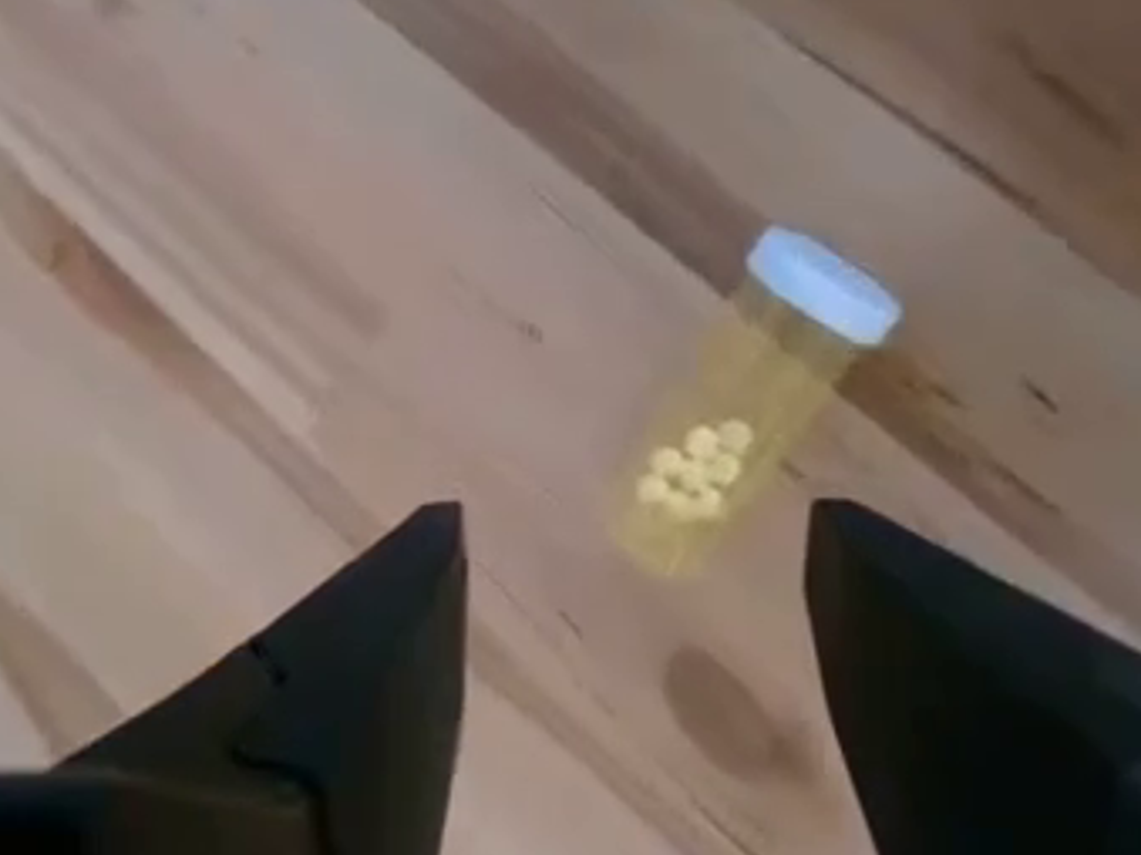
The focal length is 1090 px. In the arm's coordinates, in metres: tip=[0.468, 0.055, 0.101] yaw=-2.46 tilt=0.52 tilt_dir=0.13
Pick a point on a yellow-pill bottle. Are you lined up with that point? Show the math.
Yellow-pill bottle: at (809, 311)
Going straight down, the gripper lands at: (852, 410)
Offset right in the image ≈ -0.005 m
Offset up in the image ≈ 0.019 m
Image right, in the arm's axes = (cos(yaw), sin(yaw)) = (cos(-2.46), sin(-2.46)) = (-0.777, -0.630)
Image up, in the arm's axes = (-sin(yaw), cos(yaw)) = (0.630, -0.777)
Move = offset right × image right + offset up × image up = -0.005 × (-0.777, -0.630) + 0.019 × (0.630, -0.777) = (0.016, -0.012) m
Goal = tip + move = (0.468, 0.055) + (0.016, -0.012) = (0.484, 0.043) m
Length of the move = √(0.016² + (-0.012)²) = 0.02000 m
Lined up (within 0.02 m)? 0.02000 ≥ 0.02, so no
